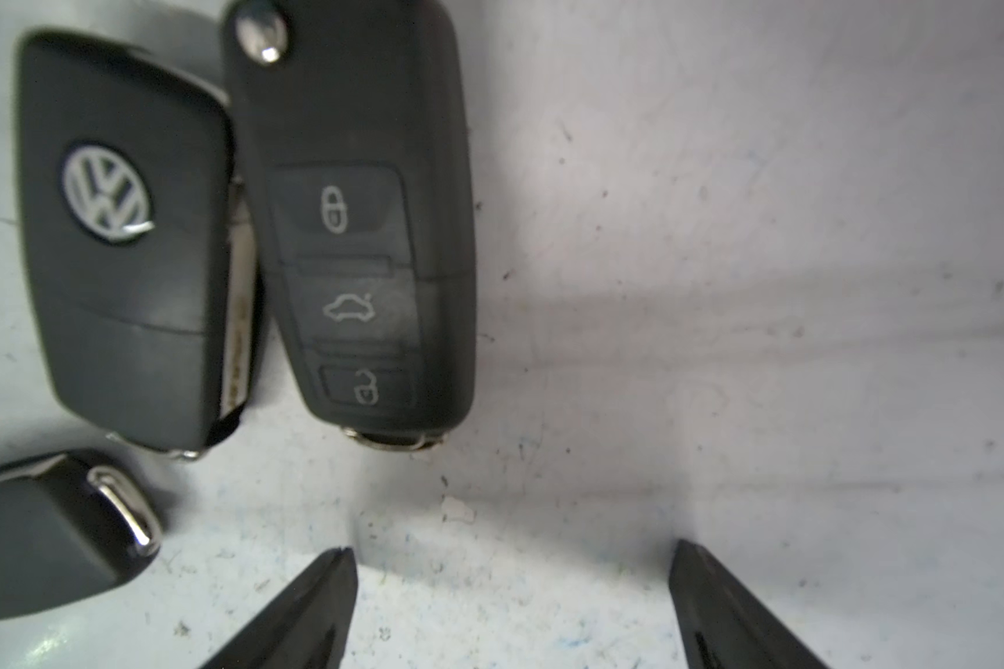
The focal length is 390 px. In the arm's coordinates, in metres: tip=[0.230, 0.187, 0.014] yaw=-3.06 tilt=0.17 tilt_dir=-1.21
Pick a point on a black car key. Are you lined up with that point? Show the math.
Black car key: pixel (140, 267)
Spot straight below the gripper: (517, 563)
Offset right in the picture ~ -0.060 m
Offset up in the picture ~ 0.069 m
Picture right, in the arm's axes = (cos(yaw), sin(yaw)) = (cos(-3.06), sin(-3.06)) = (-0.997, -0.082)
Picture up, in the arm's axes = (-sin(yaw), cos(yaw)) = (0.082, -0.997)
Move = offset right * picture right + offset up * picture up = -0.060 * (-0.997, -0.082) + 0.069 * (0.082, -0.997) = (0.065, -0.064) m
Target = tip + move = (0.230, 0.187) + (0.065, -0.064) = (0.295, 0.123) m
Length of the move = sqrt(0.065**2 + (-0.064)**2) = 0.091 m
Lined up (within 0.02 m)? 0.091 >= 0.02, so no
